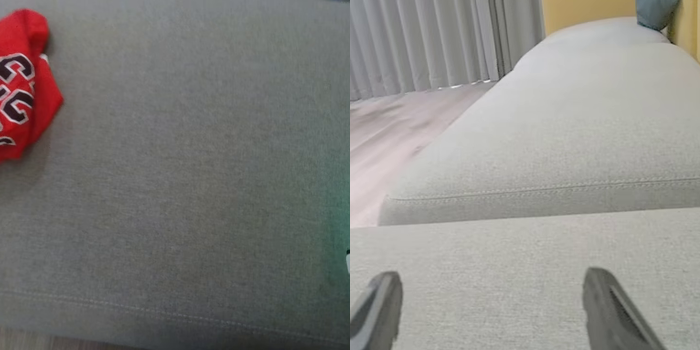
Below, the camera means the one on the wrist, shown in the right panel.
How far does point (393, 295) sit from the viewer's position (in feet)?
0.314

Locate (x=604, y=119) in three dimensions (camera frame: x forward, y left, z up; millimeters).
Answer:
(697, -115, 80)

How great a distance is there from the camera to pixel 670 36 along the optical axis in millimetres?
1825

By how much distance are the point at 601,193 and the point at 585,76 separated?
547 millimetres

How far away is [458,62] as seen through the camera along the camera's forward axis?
3875mm

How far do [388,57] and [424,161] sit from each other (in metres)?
3.545

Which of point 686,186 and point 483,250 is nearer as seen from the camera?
point 483,250

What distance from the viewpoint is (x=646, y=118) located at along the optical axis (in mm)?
680

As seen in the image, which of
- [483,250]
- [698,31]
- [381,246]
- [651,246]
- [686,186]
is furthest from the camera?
[698,31]

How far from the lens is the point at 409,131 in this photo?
8.542 feet

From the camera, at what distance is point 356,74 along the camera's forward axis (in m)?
4.047

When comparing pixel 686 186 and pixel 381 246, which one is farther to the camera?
pixel 686 186

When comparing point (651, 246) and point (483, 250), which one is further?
point (483, 250)

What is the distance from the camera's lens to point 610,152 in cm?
59.9

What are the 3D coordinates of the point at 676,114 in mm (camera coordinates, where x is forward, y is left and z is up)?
(692, -217, 84)

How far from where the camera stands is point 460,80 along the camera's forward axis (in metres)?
3.932

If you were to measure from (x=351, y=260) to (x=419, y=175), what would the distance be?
0.294 m

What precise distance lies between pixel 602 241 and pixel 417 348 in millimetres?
159

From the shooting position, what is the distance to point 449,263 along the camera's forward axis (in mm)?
329

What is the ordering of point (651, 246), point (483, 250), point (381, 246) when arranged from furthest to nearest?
1. point (381, 246)
2. point (483, 250)
3. point (651, 246)

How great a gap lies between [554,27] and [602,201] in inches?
96.21

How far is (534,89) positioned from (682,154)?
504 mm

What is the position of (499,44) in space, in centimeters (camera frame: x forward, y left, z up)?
(377.5, 21.6, 102.3)
